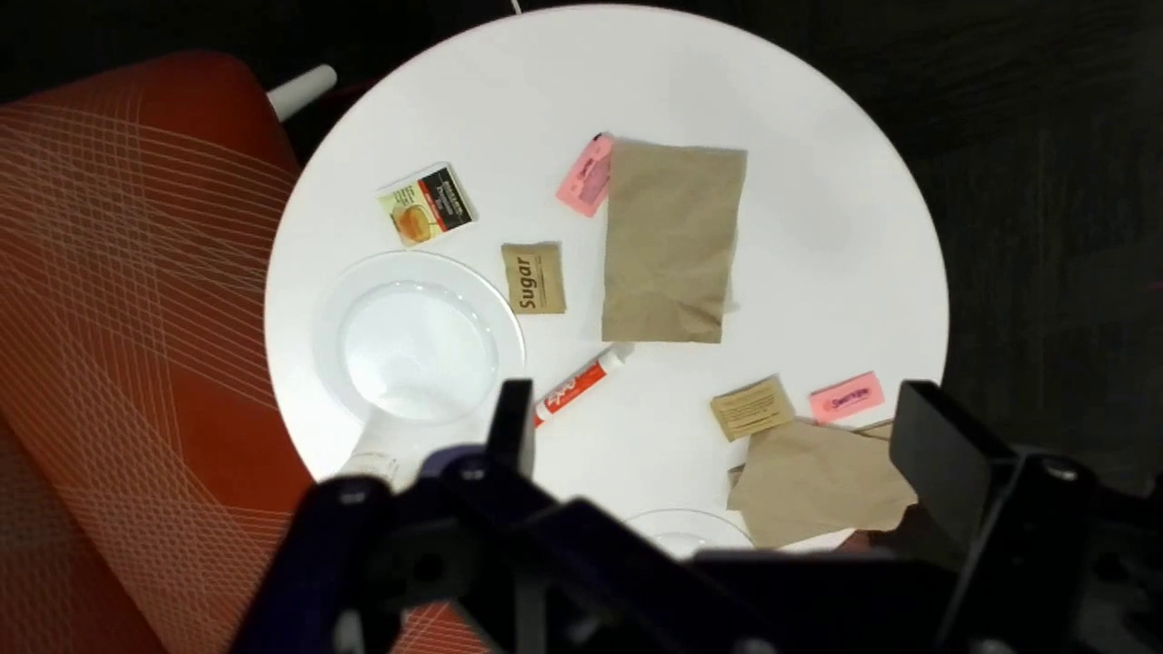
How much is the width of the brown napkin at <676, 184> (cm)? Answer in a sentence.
It's about 10.8cm across.
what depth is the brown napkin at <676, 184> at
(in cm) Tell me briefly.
54.5cm.
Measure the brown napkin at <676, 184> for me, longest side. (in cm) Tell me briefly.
around 16.5cm
